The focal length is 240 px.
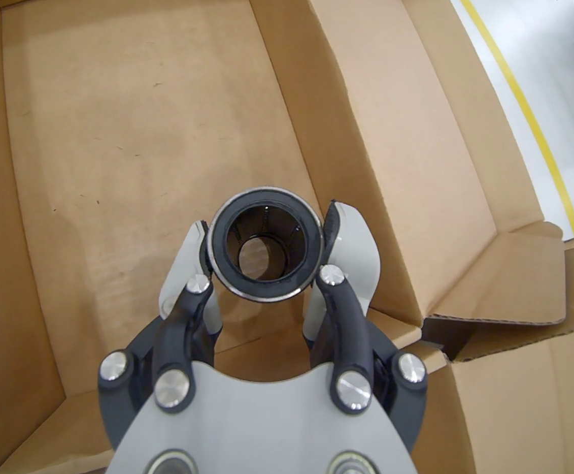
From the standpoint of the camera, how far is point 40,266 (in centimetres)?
14.4

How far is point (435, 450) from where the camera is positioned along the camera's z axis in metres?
0.158

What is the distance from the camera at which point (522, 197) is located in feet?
0.847

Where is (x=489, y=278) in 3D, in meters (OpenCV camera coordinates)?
(0.130, 0.027, 0.158)

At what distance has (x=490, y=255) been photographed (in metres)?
0.199

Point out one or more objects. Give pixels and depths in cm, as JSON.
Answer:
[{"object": "black sleeve", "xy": [265, 253], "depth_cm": 17.6}]

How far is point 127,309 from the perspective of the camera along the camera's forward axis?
15.5 cm

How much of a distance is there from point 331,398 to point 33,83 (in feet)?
0.862

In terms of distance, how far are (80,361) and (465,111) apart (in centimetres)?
41.0

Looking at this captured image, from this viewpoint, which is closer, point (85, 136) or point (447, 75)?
point (85, 136)

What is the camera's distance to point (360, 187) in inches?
5.55

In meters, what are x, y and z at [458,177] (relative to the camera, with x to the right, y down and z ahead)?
(0.150, -0.052, 0.212)

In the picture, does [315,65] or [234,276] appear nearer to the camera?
[234,276]

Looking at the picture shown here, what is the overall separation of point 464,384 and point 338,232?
0.375ft

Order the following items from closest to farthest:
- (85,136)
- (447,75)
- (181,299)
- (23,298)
(181,299) < (23,298) < (85,136) < (447,75)

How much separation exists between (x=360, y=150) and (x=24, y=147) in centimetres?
22.4

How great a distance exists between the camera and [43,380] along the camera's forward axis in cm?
12.9

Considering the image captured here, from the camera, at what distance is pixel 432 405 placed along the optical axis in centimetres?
15.0
